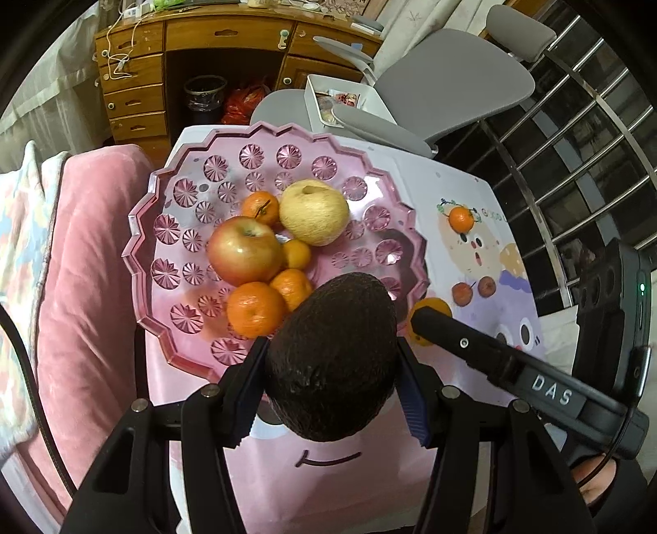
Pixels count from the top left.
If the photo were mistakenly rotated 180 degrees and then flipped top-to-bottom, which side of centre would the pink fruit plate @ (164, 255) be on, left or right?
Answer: right
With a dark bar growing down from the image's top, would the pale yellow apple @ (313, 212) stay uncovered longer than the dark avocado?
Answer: no
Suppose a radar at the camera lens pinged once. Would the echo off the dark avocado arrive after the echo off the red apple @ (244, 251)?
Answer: no
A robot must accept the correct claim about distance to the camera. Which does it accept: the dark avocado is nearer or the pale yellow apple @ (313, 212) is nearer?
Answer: the dark avocado is nearer
